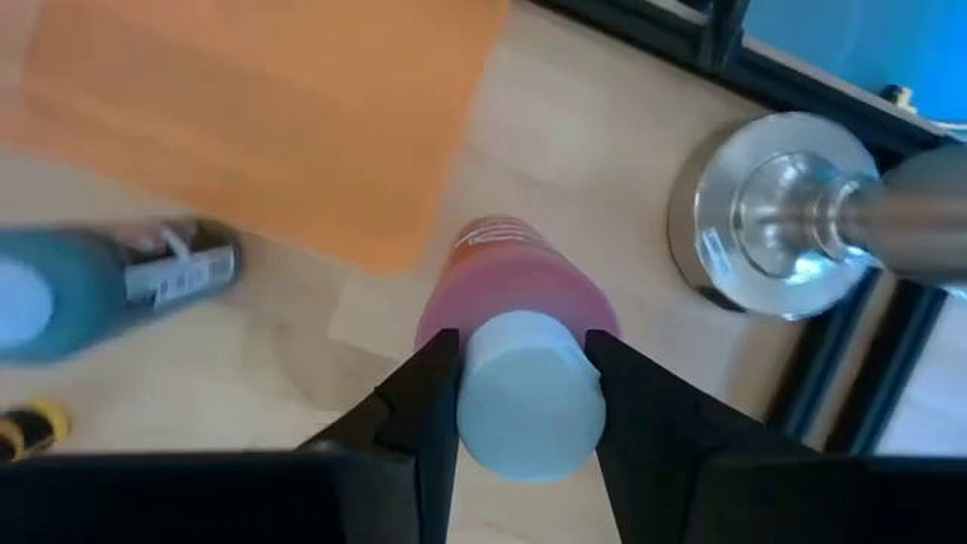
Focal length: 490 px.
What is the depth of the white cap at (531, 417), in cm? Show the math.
True size ~ 3.2 cm
Opposite edges: (531, 312), (531, 481)
Size in the image = 481 - 312 = 169 px
Depth = focal length * true size / size in the image = 490 * 3.2 / 169 = 9.3 cm
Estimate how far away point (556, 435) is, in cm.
8.8
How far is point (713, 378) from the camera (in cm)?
34.9
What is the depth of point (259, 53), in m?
0.291
